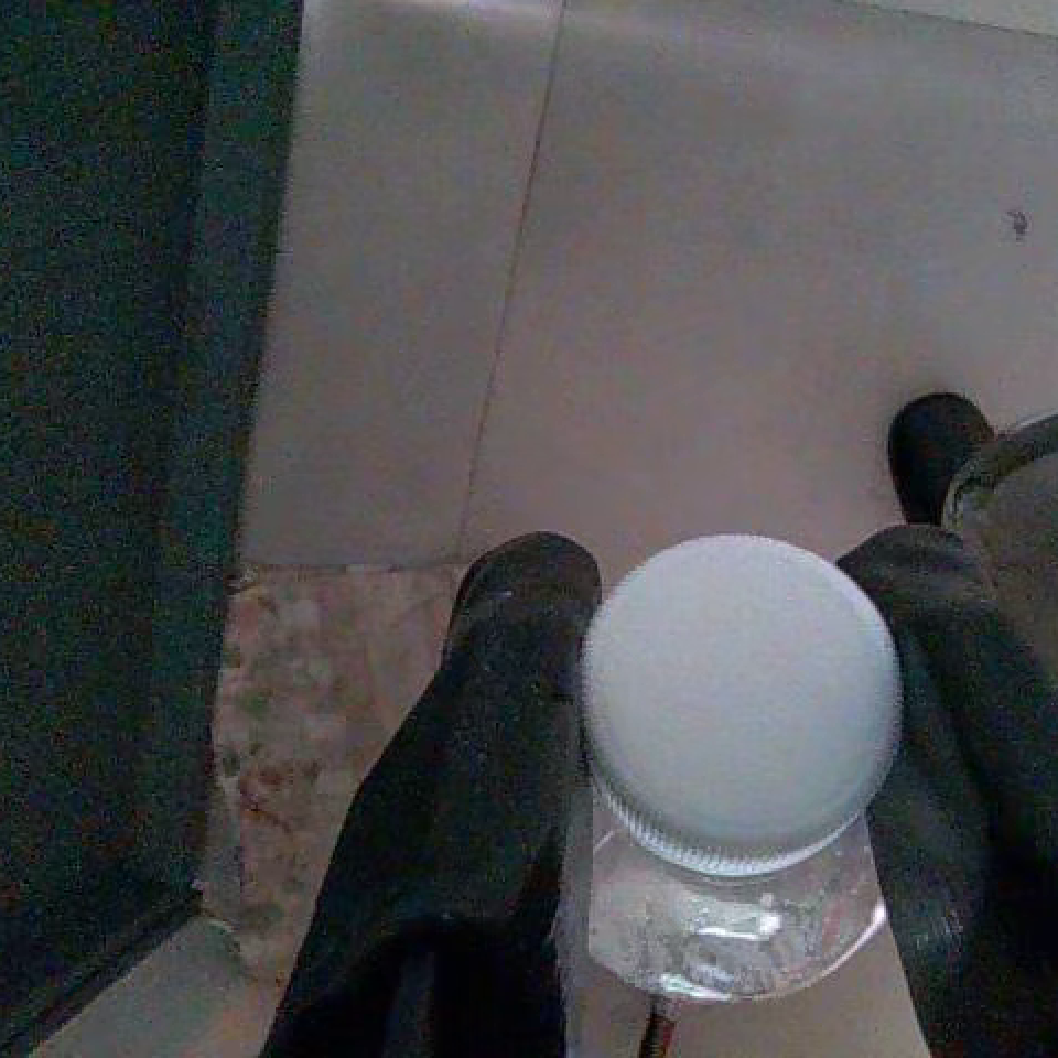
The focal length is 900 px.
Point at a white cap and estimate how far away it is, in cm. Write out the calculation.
Location: (741, 673)
Edges: (742, 536), (742, 873)
Apparent size = 873 - 536 = 337 px
Real size ≈ 2.9 cm
Distance = focal length · real size / apparent size = 900 · 2.9 / 337 = 7.7 cm
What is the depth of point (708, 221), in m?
0.645
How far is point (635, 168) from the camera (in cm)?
65.0
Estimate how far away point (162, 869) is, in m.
0.852
